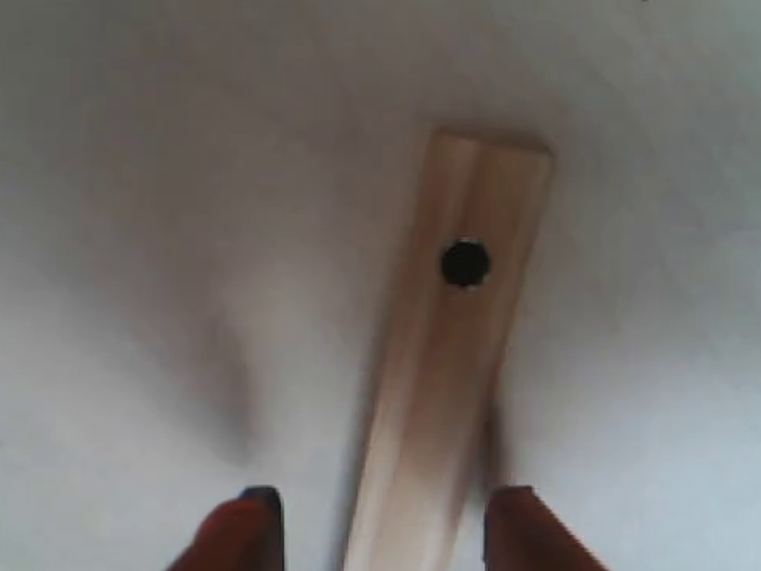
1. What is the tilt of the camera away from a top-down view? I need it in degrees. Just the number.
18
